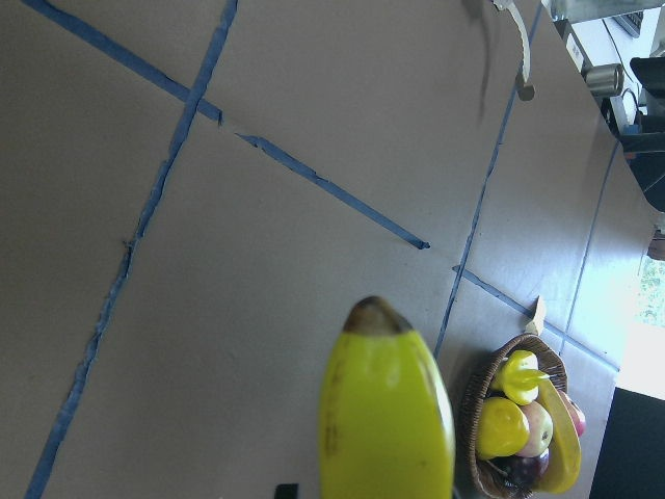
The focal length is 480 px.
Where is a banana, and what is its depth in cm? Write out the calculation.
Pixel: (387, 428)
Endpoints: (321, 397), (447, 397)
Apparent size = 447 - 321 = 126 px
Physical size: about 3.3 cm
Distance = focal length * physical size / apparent size = 480 * 3.3 / 126 = 12.6 cm
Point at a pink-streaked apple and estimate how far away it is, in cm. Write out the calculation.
Pixel: (541, 425)
Endpoints: (533, 456), (537, 402)
Apparent size = sqrt((537 - 533)^2 + (456 - 402)^2) = 54 px
Physical size: about 7.0 cm
Distance = focal length * physical size / apparent size = 480 * 7.0 / 54 = 62.2 cm
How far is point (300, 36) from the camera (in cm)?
39.6
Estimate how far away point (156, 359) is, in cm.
34.2
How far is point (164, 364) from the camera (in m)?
0.347
